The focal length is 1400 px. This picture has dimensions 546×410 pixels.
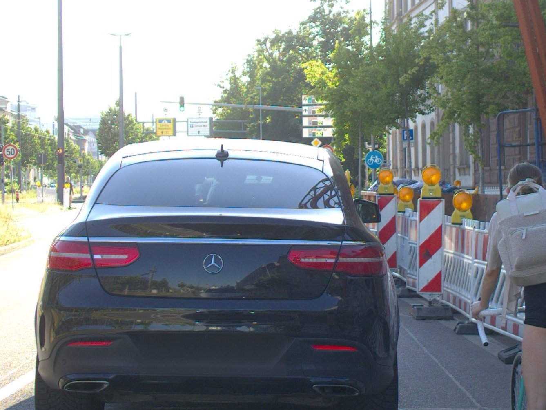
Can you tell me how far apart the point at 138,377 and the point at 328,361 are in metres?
0.96

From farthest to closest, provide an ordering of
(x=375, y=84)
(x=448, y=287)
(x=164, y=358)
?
(x=375, y=84), (x=448, y=287), (x=164, y=358)

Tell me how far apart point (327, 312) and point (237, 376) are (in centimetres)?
56

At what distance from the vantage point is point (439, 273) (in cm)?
1531

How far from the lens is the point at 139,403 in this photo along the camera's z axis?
7843 millimetres

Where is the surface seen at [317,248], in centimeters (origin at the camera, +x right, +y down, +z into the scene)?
(22, 22, 709)

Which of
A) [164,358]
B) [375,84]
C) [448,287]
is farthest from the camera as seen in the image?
[375,84]

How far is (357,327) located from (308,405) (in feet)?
1.84

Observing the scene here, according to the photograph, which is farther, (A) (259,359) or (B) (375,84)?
(B) (375,84)

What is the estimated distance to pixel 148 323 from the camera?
707cm

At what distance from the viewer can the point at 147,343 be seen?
277 inches

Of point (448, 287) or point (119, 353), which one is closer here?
point (119, 353)

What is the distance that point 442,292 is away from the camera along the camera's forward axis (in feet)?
50.4

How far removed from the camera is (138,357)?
23.1 ft

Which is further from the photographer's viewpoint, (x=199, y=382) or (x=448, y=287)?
(x=448, y=287)

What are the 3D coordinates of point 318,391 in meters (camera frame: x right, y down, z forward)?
(0.23, 0.91, 6.93)

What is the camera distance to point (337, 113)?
60045 mm

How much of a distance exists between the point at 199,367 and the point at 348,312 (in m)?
0.83

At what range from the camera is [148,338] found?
276 inches

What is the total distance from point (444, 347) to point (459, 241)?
2.83 m

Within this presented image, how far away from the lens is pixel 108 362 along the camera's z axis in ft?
23.2

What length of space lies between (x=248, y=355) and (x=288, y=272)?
1.61 ft

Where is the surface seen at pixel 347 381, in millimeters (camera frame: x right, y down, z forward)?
(374, 876, 7014)
